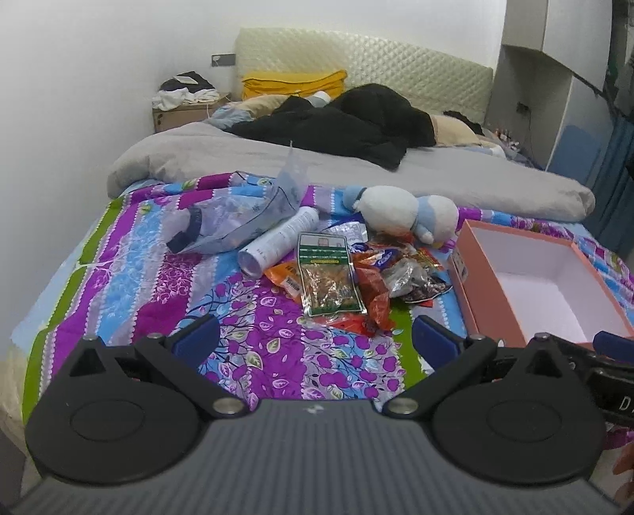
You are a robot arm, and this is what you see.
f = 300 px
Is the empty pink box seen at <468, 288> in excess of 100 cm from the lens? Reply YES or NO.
NO

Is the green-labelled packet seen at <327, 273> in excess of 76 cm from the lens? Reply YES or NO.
NO

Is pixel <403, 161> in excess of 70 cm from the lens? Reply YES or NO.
YES

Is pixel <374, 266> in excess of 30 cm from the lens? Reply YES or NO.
YES

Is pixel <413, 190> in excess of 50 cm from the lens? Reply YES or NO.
YES

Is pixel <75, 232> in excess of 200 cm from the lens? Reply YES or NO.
NO

